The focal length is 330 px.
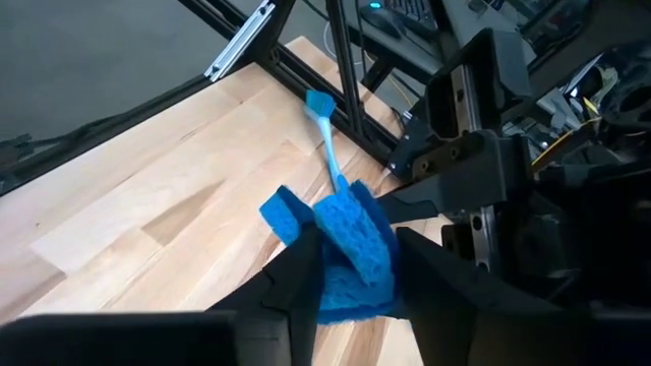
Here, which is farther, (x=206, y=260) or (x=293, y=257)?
(x=206, y=260)

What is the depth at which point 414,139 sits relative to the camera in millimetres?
651

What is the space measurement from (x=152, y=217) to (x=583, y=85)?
317.4 centimetres

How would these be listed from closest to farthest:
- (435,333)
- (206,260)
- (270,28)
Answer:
(435,333)
(206,260)
(270,28)

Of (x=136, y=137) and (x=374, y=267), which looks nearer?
(x=374, y=267)

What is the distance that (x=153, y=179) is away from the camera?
14.69 inches

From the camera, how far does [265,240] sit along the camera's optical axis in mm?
403

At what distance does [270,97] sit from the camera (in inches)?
21.88

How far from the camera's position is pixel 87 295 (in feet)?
0.933

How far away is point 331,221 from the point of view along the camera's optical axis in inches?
3.64

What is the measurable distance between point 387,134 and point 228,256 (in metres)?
0.389

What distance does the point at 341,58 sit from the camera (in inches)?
20.60

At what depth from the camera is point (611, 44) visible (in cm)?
36.2

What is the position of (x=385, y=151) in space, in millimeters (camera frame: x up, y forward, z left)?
(54, 594, -95)

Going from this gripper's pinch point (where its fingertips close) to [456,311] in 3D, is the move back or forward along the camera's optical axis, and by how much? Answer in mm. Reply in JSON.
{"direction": "back", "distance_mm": 44}

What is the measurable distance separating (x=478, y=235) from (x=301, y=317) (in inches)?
4.27

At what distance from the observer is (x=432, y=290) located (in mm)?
76

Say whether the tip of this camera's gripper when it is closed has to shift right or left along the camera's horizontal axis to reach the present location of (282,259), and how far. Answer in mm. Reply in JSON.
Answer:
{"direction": "left", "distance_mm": 23}

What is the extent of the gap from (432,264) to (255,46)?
0.572 m

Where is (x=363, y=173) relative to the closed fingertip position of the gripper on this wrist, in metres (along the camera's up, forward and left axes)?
(0.034, 0.459, -0.043)

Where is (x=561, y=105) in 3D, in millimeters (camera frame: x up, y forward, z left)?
(222, 941, -661)

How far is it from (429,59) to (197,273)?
760 mm

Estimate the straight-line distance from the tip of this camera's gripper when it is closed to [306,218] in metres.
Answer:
0.037

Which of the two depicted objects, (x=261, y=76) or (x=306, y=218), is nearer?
(x=306, y=218)

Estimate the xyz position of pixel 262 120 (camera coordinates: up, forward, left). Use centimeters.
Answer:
(9.7, 51.6, 10.9)

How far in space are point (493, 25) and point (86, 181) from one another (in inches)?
46.45

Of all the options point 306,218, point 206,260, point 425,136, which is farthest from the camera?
point 425,136
